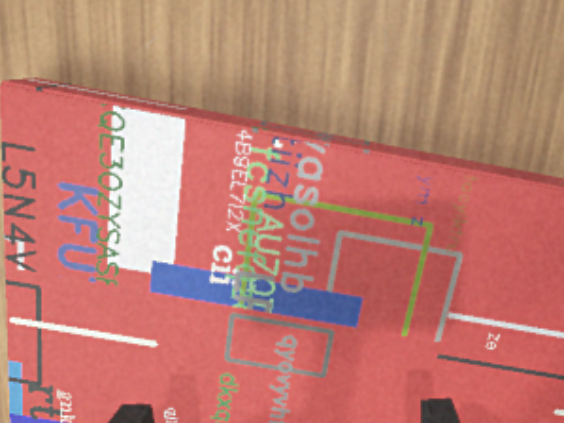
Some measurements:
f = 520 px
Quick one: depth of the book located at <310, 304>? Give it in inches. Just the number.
6.6
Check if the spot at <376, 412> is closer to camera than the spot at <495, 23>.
No.
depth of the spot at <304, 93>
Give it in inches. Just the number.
6.5
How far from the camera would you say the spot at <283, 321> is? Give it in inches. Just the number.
6.7
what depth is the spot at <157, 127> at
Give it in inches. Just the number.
6.2
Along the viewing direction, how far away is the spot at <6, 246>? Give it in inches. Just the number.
7.0
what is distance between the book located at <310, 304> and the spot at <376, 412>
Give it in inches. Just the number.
1.8
